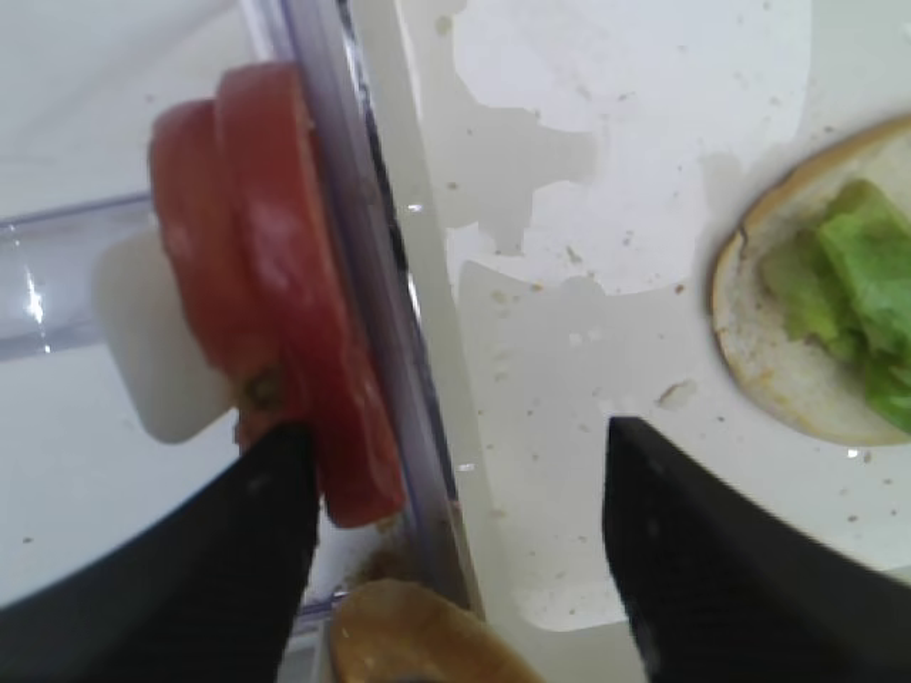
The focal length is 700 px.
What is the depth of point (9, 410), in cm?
18.7
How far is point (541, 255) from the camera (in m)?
0.177
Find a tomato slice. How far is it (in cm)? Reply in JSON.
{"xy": [264, 124], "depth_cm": 11.0}
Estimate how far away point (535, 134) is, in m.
0.165
